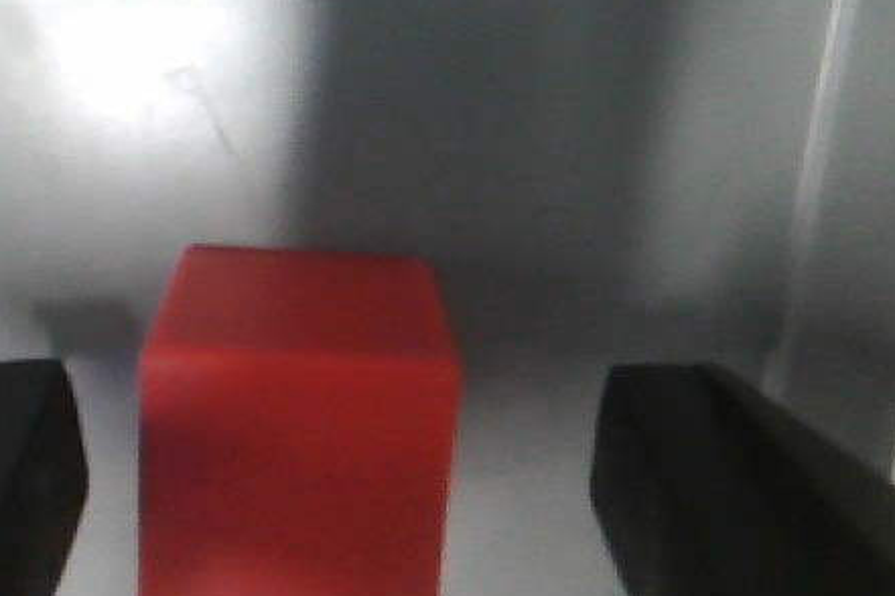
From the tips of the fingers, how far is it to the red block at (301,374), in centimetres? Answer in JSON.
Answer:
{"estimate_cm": 1.9}
